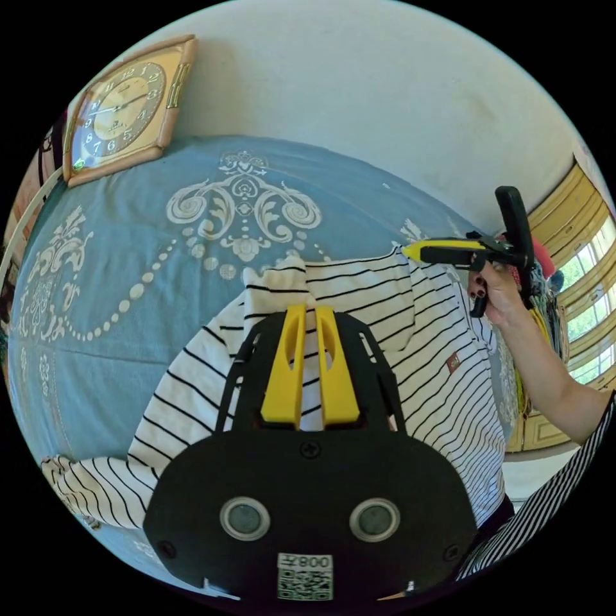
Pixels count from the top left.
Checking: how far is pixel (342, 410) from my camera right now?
about 0.064 m

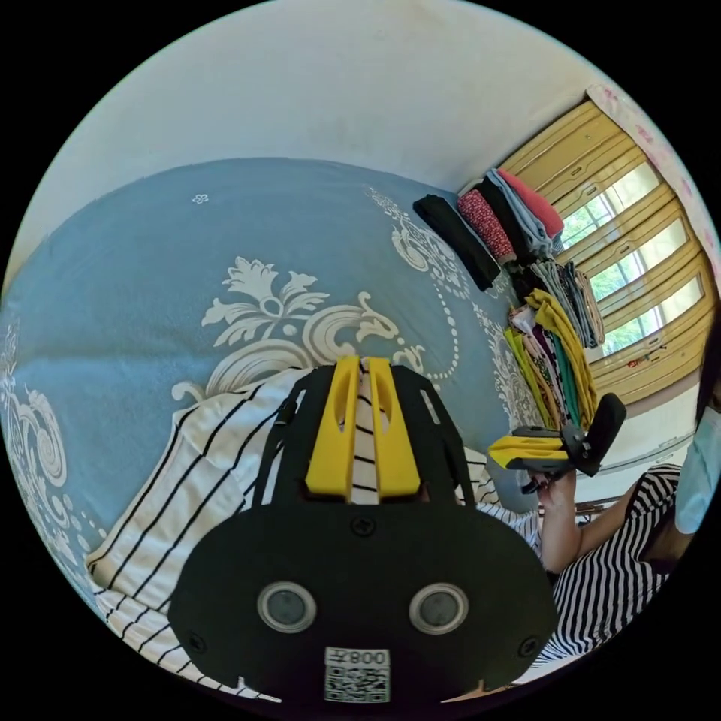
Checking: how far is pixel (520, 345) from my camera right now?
about 0.486 m

